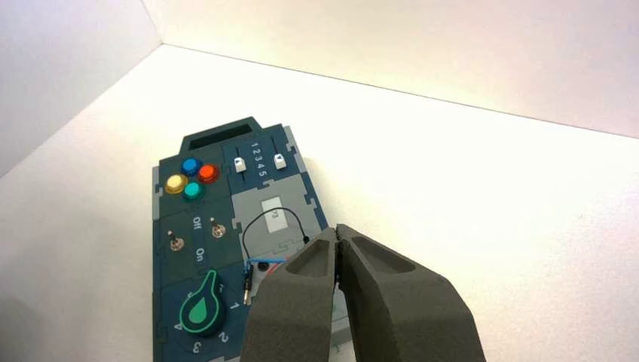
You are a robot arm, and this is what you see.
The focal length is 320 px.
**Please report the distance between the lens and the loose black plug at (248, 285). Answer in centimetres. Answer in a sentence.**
The range from the camera to the loose black plug at (248, 285) is 35.6 centimetres.

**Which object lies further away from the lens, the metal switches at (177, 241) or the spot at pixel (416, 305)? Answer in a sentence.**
Of the metal switches at (177, 241) and the spot at pixel (416, 305), the one farther from the camera is the metal switches at (177, 241).

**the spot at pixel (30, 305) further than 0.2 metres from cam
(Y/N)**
Y

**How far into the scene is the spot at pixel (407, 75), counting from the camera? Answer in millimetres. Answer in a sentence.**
Looking through the camera, the spot at pixel (407, 75) is about 618 millimetres away.

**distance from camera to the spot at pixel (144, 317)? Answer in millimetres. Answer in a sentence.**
From the viewpoint of this photo, the spot at pixel (144, 317) is 429 millimetres away.

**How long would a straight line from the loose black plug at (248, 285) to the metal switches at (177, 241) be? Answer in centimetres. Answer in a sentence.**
Going straight from the loose black plug at (248, 285) to the metal switches at (177, 241) covers 11.5 centimetres.

